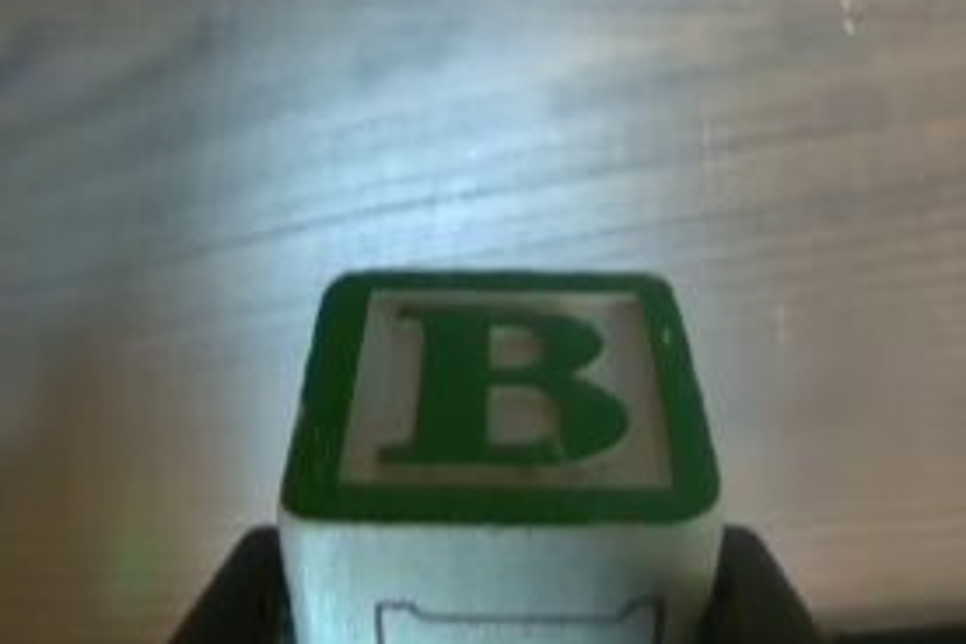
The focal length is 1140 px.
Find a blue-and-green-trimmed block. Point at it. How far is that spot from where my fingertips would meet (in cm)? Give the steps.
Where the fingertips would meet: pixel (469, 594), depth: about 9.5 cm
Blue-and-green-trimmed block: pixel (502, 463), depth: about 8.3 cm
Forward = object depth - fingertip depth = 8.3 - 9.5 = -1.2 cm
Right of the fingertips: about 0.3 cm
Down from the fingertips: about -1.4 cm
Distance = sqrt(forward^2 + right^2 + down^2) = sqrt((-1.2)^2 + 0.3^2 + (-1.4)^2) = 1.9 cm
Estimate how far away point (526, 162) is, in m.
0.245
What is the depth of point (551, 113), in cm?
23.9
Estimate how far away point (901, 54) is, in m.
0.243
